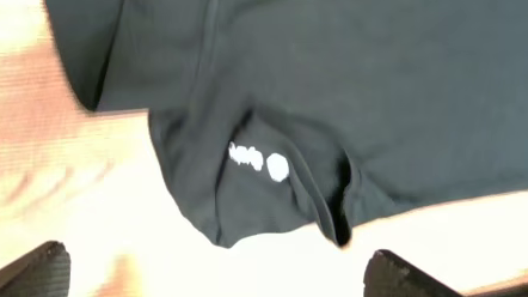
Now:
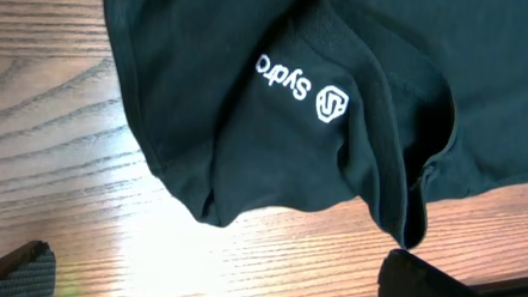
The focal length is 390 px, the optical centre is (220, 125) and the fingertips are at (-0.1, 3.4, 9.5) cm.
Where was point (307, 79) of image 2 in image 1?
[259, 151]
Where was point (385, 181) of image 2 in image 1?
[321, 205]
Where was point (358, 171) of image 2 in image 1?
[304, 205]
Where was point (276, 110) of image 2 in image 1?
[246, 173]
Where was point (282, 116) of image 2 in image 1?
[250, 176]
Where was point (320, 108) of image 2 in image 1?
[271, 168]
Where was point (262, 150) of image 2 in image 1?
[243, 198]
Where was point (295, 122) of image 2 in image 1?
[259, 179]
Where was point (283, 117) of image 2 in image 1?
[251, 177]
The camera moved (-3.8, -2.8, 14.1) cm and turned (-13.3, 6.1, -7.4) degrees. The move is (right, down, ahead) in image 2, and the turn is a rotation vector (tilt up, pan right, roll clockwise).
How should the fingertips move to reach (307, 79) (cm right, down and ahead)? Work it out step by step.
Match in image 1: (259, 151)
Lens distortion: small
Corrected for the turn = (259, 151) rotated by (13.3, -6.1, 7.4) degrees = (220, 62)
Shift in x = 220 - 307 = -87 px
Pixels from centre = 220 - 220 = 0 px
Depth = (focal length * move right - pixels from centre * move ahead) / shift = (390 * (-3.8) - 0 * 14.1) / (-87) = (-1482 - 0) / (-87) = -1482 / (-87) = 17.0 cm
Right of the camera = (x - centre x) * depth / focal length = (307 - 220) * 17.0 / 390 = 3.8 cm
Down from the camera = (y - centre y) * depth / focal length = (79 - 125) * 17.0 / 390 = -2.0 cm
From the fingertips = (right, down, depth) - fingertips = (3.8, -2.0, 17.0) - (-0.1, 3.4, 9.5) = (3.9, -5.4, 7.5) cm
Between the fingers? no
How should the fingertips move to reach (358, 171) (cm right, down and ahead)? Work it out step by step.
Match in image 1: (304, 205)
Lens distortion: small
Corrected for the turn = (304, 205) rotated by (13.3, -6.1, 7.4) degrees = (255, 120)
Shift in x = 255 - 358 = -103 px
Pixels from centre = 255 - 220 = 35 px
Depth = (focal length * move right - pixels from centre * move ahead) / shift = (390 * (-3.8) - 35 * 14.1) / (-103) = (-1482 - 493.5) / (-103) = -1975.5 / (-103) = 19.2 cm
Right of the camera = (x - centre x) * depth / focal length = (358 - 220) * 19.2 / 390 = 6.8 cm
Down from the camera = (y - centre y) * depth / focal length = (171 - 125) * 19.2 / 390 = 2.3 cm
From the fingertips = (right, down, depth) - fingertips = (6.8, 2.3, 19.2) - (-0.1, 3.4, 9.5) = (6.9, -1.1, 9.7) cm
Between the fingers? no
